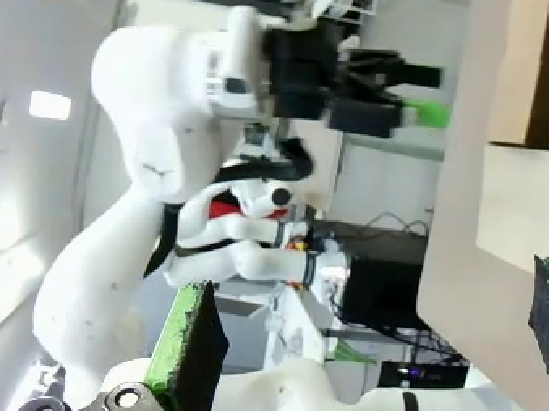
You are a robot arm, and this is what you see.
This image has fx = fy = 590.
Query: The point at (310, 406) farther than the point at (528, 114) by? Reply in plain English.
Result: The point at (310, 406) is 30.6 cm farther back.
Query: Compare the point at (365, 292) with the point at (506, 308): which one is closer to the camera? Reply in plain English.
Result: The point at (506, 308) is closer to the camera.
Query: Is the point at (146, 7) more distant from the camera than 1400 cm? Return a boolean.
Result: false
